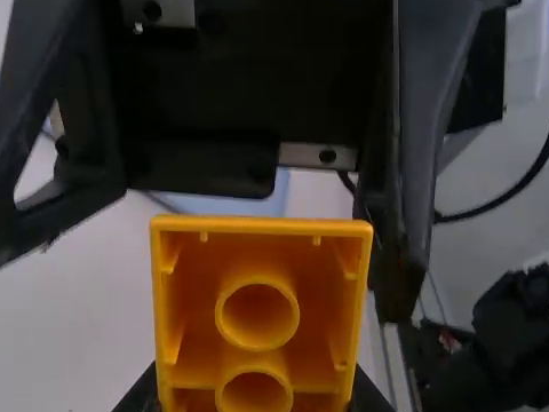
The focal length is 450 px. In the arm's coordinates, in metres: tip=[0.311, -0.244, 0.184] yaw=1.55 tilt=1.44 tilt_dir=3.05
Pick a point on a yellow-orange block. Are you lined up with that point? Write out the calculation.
Yellow-orange block: at (260, 298)
Spot straight below the gripper: (245, 383)
Gap right in the picture ≈ -0.010 m, after correcting for the viewing angle (in raw pixels, the point is right of the landing spot)
Gap up in the picture ≈ -0.001 m
Picture right, in the arm's axes = (cos(yaw), sin(yaw)) = (cos(1.55), sin(1.55)) = (0.021, 1.000)
Picture up, in the arm's axes = (-sin(yaw), cos(yaw)) = (-1.000, 0.021)
Move = gap right × picture right + gap up × picture up = -0.010 × (0.021, 1.000) + (-0.001) × (-1.000, 0.021) = (0.001, -0.010) m
New position = tip + move = (0.311, -0.244) + (0.001, -0.010) = (0.312, -0.254) m
Length of the move = √(0.001² + (-0.010)²) = 0.010 m
Lined up (within 0.02 m)? 0.010 < 0.02, so yes
